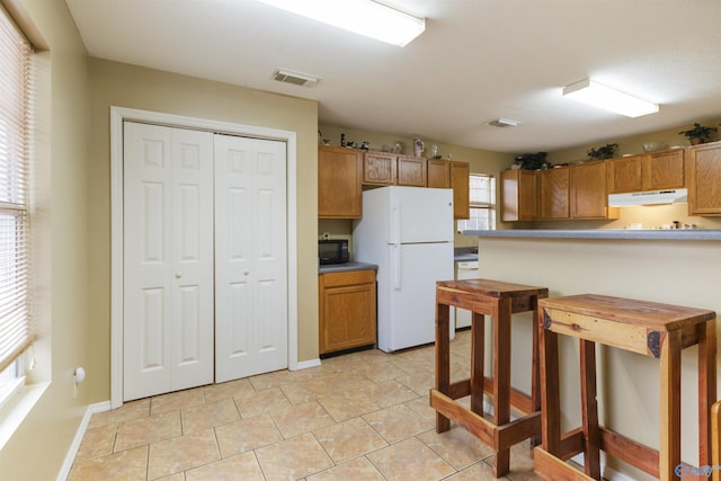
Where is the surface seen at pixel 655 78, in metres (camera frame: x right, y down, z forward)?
(2.32, -1.28, 2.80)

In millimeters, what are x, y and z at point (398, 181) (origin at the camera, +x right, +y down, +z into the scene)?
(439, -681, 4145)

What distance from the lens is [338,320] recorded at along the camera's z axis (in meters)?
3.51

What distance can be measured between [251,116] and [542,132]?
11.5 ft

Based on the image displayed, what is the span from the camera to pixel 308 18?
79.1 inches

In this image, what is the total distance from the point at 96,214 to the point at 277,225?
1279 mm

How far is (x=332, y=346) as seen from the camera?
3.47 meters

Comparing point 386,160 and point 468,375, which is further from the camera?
point 386,160

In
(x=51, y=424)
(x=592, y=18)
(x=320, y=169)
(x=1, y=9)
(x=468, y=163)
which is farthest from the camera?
(x=468, y=163)

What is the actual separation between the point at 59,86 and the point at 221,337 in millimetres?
1956

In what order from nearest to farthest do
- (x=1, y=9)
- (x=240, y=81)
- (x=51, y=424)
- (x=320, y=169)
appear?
1. (x=1, y=9)
2. (x=51, y=424)
3. (x=240, y=81)
4. (x=320, y=169)

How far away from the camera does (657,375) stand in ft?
5.11

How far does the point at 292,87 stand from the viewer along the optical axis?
2.95 meters

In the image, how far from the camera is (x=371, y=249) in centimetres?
386

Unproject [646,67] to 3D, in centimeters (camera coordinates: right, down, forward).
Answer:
(209, -127, 261)

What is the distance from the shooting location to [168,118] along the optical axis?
8.67 ft

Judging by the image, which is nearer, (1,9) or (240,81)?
(1,9)

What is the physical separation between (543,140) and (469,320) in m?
2.64

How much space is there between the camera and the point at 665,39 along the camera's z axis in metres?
2.25

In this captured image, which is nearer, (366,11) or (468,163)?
(366,11)

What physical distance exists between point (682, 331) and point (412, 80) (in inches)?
94.4

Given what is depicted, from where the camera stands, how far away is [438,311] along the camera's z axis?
7.08 feet

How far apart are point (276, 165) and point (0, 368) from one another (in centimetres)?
223
